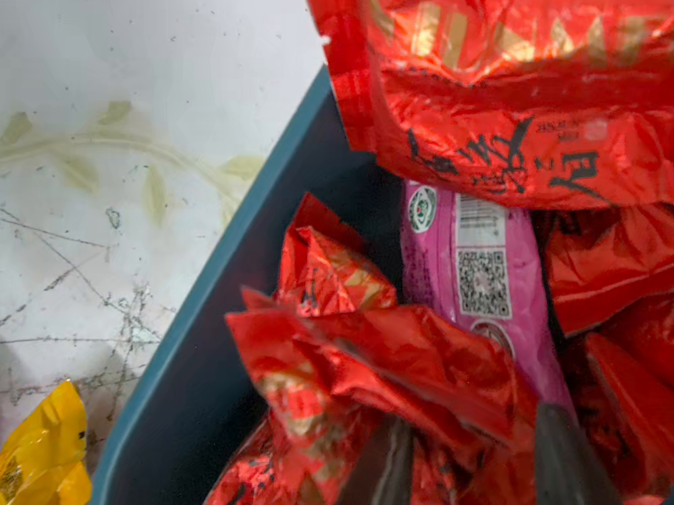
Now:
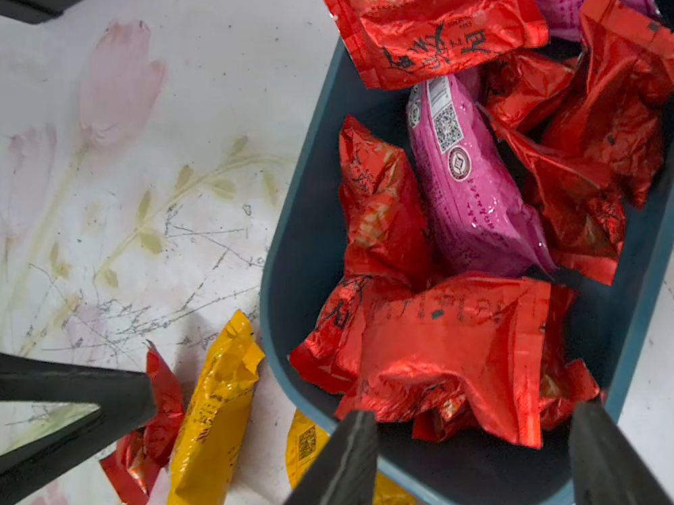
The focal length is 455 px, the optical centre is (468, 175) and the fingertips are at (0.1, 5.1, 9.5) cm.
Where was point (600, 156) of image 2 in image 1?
out of view
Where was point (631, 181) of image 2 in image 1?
out of view
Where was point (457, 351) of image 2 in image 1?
out of view
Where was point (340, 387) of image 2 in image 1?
out of view
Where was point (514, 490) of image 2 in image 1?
out of view
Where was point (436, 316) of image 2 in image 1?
out of view
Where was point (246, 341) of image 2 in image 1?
[69, 452]
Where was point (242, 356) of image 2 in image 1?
[56, 485]
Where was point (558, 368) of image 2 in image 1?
out of view
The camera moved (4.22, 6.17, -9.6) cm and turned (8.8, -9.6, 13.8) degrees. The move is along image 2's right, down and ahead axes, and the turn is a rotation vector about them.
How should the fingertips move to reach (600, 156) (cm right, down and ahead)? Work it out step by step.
In image 1: out of view, so can't triangulate
Depth by eye ≈ 20.0 cm
Right of the camera = (x − centre x) × depth ÷ focal length = (600 − 468) × 20.0 ÷ 455 = 5.8 cm
Down from the camera = (y − centre y) × depth ÷ focal length = (156 − 175) × 20.0 ÷ 455 = -0.8 cm
Offset = (right, down, depth) − fingertips = (5.8, -0.8, 20.0) − (0.1, 5.1, 9.5) = (5.7, -5.9, 10.5) cm
Would closing now pinch that exact spot? no
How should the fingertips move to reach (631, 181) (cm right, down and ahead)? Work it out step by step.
In image 1: out of view, so can't triangulate
Depth by eye ≈ 20.1 cm
Right of the camera = (x − centre x) × depth ÷ focal length = (631 − 468) × 20.1 ÷ 455 = 7.2 cm
Down from the camera = (y − centre y) × depth ÷ focal length = (181 − 175) × 20.1 ÷ 455 = 0.3 cm
Offset = (right, down, depth) − fingertips = (7.2, 0.3, 20.1) − (0.1, 5.1, 9.5) = (7.1, -4.8, 10.6) cm
Would closing now pinch that exact spot? no
